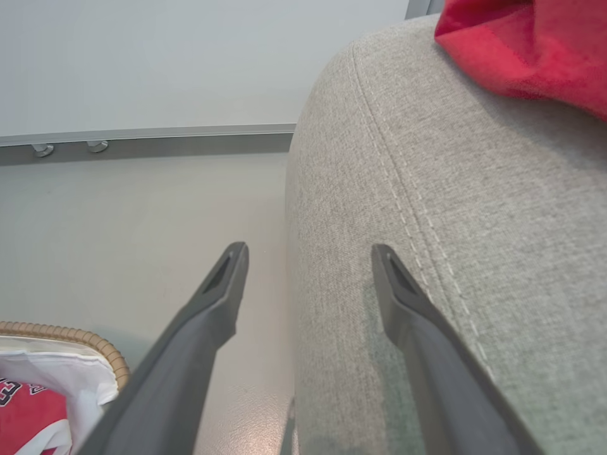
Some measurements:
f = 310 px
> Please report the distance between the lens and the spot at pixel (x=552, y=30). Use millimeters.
104 mm
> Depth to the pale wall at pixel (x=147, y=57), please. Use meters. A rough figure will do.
0.45 m
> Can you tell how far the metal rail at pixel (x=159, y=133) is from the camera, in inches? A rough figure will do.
22 in
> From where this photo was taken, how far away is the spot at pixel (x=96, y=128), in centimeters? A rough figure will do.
53 cm
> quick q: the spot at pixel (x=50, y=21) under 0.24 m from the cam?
nope
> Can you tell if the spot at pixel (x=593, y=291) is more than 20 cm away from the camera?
nope
